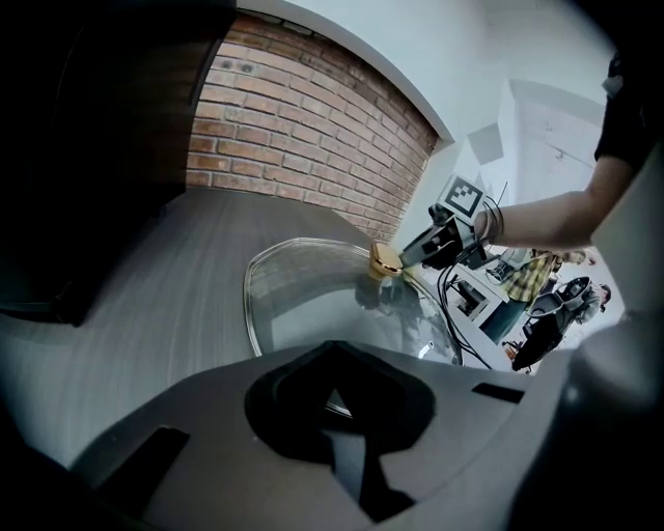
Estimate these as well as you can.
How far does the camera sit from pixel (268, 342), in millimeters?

127 mm

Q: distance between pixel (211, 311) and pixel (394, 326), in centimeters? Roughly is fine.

20 cm

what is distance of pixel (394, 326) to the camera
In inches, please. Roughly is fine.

7 in

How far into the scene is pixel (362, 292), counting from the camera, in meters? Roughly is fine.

0.21 m

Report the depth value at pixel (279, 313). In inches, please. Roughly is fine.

6 in

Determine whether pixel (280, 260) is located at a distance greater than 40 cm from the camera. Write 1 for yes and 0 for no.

0

